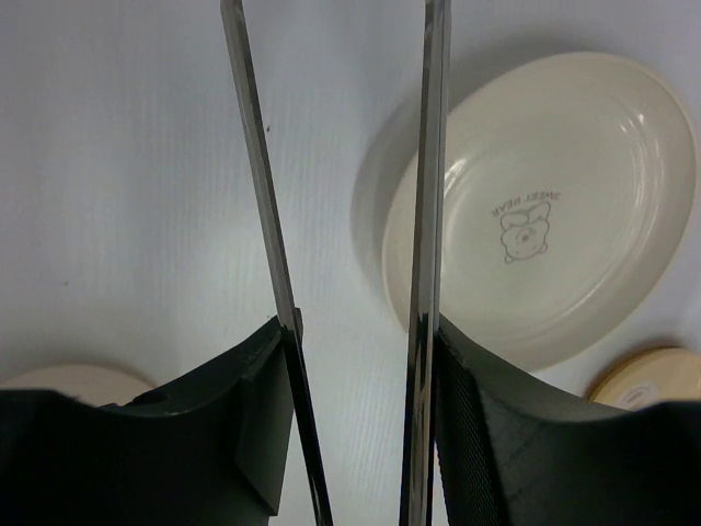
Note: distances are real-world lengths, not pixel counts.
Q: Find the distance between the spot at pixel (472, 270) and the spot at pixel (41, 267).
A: 240 millimetres
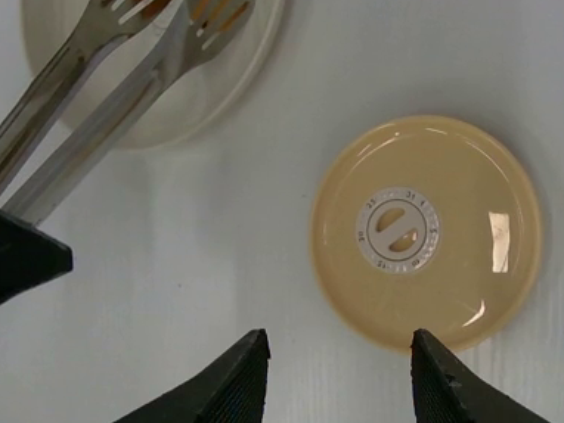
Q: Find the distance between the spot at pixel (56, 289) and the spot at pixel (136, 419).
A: 355 millimetres
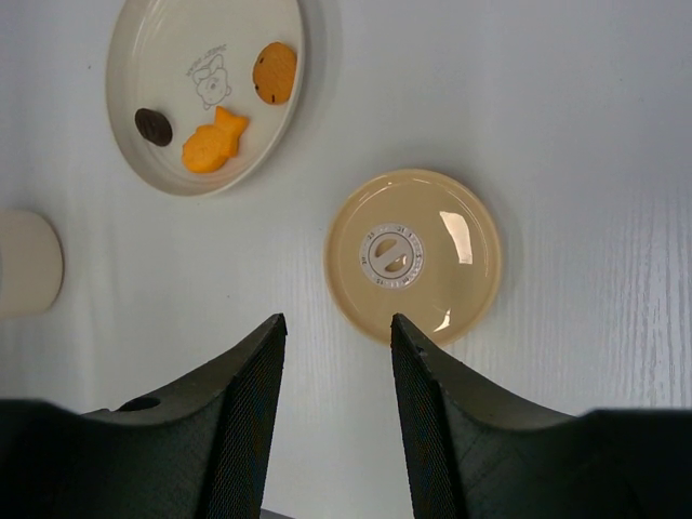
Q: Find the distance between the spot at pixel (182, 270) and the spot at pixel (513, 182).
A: 275 millimetres
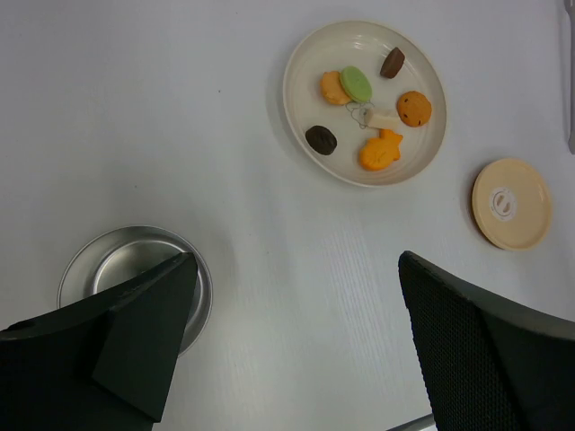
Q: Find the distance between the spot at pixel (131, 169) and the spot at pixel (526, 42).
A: 546 millimetres
